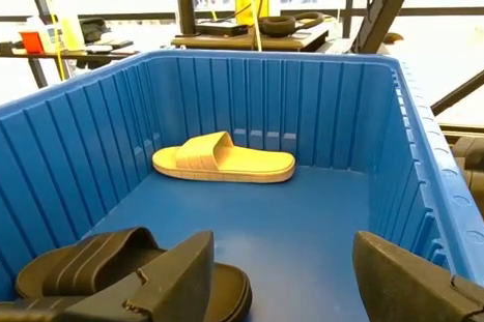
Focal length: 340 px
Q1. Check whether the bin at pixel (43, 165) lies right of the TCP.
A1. no

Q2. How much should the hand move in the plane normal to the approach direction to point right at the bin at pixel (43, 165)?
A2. left: 25.6 cm, down: 5.0 cm

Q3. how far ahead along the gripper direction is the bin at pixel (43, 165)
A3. 27.6 cm

